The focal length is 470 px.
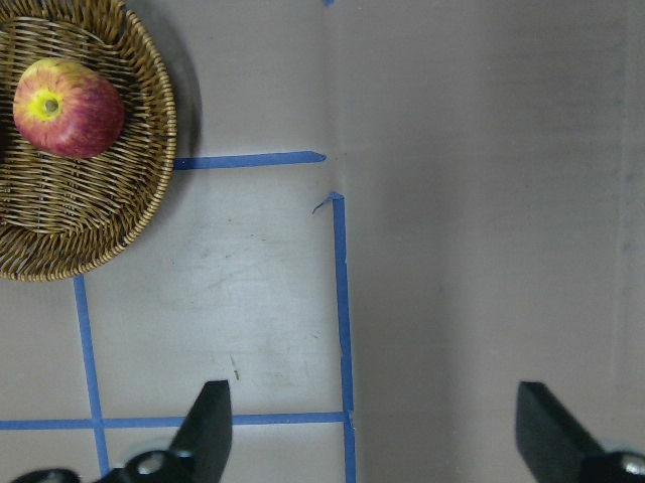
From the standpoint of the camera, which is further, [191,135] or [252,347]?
[252,347]

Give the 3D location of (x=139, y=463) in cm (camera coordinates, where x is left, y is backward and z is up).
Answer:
(4.0, -10.1, -4.8)

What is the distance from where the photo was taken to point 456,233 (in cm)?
40.0

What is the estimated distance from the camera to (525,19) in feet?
1.228

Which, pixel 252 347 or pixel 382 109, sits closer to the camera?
pixel 382 109

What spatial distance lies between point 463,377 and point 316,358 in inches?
5.19

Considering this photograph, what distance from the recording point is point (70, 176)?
39.8 centimetres

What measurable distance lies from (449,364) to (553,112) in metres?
0.232

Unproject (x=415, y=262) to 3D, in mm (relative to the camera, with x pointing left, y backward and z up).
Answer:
(-78, -405, -16)

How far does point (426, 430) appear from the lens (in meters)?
0.427

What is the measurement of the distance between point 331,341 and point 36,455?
1.000ft

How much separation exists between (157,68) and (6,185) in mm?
177

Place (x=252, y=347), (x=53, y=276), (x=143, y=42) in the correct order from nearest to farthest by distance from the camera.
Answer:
(x=143, y=42) → (x=53, y=276) → (x=252, y=347)

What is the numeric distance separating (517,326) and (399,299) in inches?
4.18

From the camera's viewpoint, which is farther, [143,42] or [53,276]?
[53,276]

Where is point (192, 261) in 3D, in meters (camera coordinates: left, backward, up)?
(0.117, -0.412, -0.016)

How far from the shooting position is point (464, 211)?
0.397 meters

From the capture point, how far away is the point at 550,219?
396mm

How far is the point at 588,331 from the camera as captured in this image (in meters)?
0.409

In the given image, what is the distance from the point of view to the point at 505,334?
411 mm

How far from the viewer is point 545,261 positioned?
15.80 inches

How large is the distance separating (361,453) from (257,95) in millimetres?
334

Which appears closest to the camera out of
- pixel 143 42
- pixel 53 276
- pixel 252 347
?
pixel 143 42
